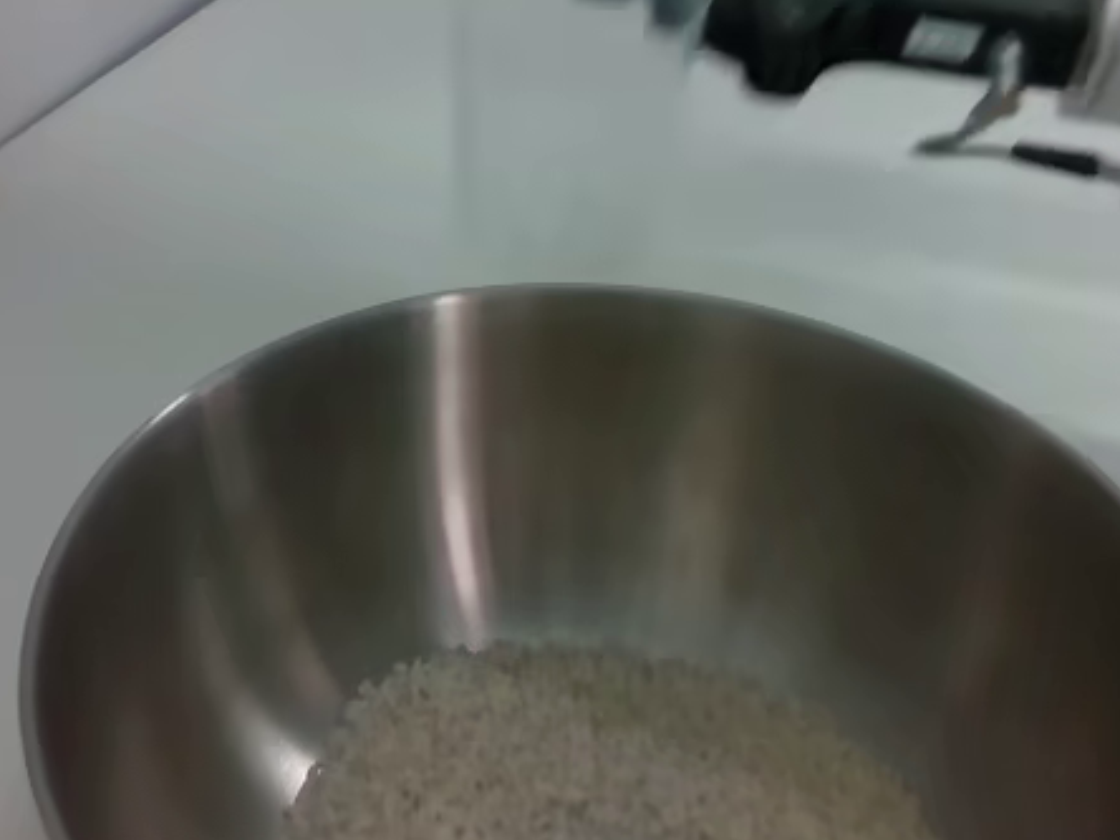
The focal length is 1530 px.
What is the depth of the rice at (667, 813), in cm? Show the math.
Actual size ≈ 14.2 cm
Edges: (291, 813), (919, 813)
Size in pixels = 919 − 291 = 628 px
Depth = focal length × actual size ÷ size in pixels = 1530 × 14.2 ÷ 628 = 34.6 cm
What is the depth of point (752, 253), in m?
0.556
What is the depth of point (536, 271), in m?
0.545
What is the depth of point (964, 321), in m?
0.521
